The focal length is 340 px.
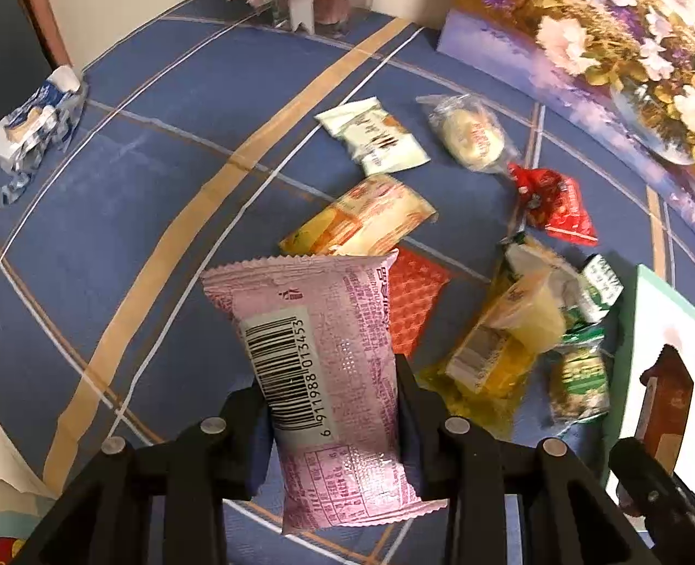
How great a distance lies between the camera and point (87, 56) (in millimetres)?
327

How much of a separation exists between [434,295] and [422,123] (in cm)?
18.1

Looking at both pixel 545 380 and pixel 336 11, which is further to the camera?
pixel 336 11

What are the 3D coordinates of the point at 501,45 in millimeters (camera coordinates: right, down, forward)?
(200, -296, 313)

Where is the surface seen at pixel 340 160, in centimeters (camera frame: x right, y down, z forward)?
(-0.5, -10.2, 26.9)

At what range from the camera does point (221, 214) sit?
0.790 ft

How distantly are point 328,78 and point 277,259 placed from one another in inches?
11.98

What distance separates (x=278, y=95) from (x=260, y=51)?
0.110 meters

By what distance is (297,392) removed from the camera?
8.7cm

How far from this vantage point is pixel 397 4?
38.2 centimetres

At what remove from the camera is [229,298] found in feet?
0.307

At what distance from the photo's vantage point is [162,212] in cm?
23.8

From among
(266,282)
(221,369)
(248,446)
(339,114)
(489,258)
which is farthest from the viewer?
(339,114)

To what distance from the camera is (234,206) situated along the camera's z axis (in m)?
0.244

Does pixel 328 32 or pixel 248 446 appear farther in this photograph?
pixel 328 32

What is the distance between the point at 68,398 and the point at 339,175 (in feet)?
0.923

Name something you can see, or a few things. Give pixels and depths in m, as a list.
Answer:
- pink snack packet [327,383]: 0.087 m

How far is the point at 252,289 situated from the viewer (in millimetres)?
93
